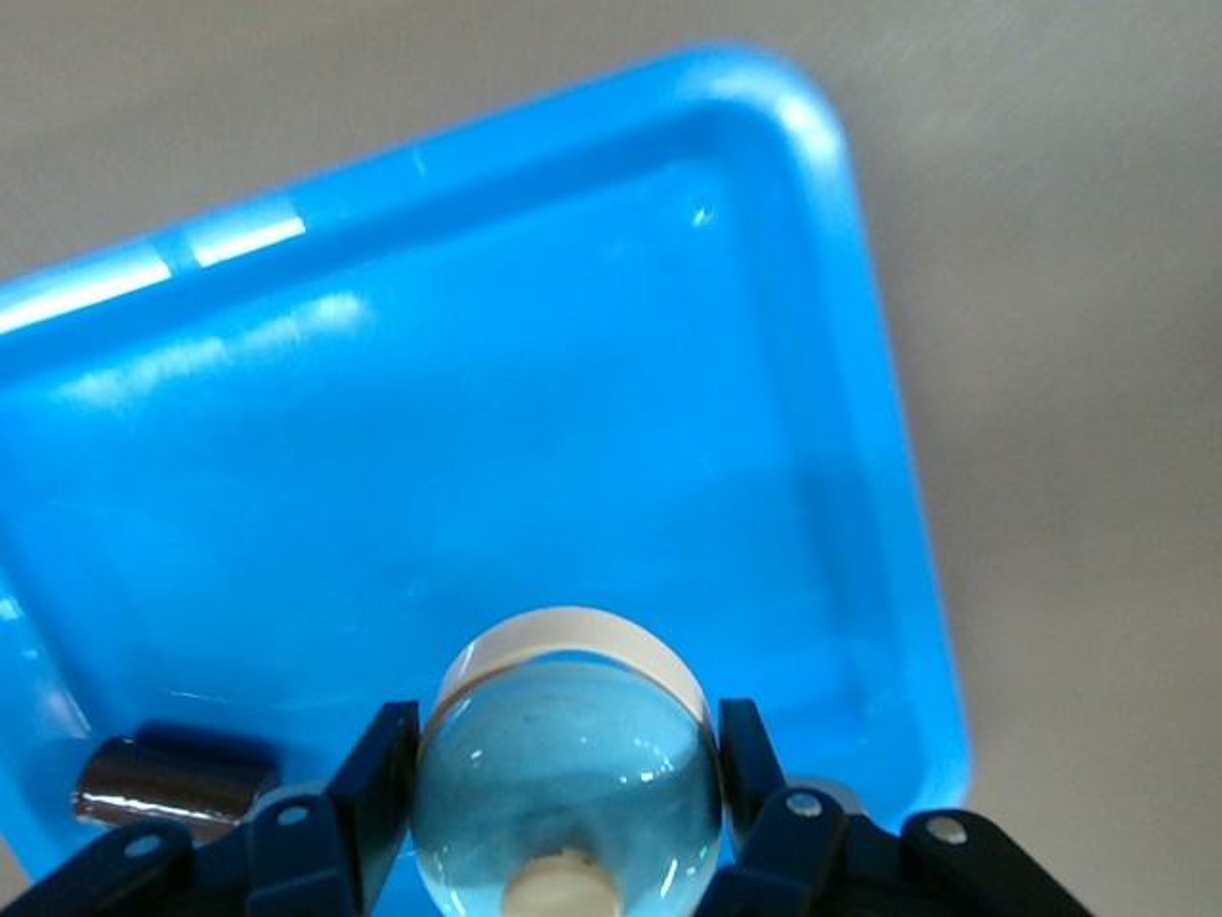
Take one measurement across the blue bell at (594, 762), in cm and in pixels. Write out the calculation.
True size ≈ 5.4 cm
Edges: (419, 762), (716, 762)
Size in pixels = 716 − 419 = 297 px
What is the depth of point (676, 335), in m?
0.24
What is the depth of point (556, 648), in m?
0.14
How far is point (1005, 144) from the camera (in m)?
0.22
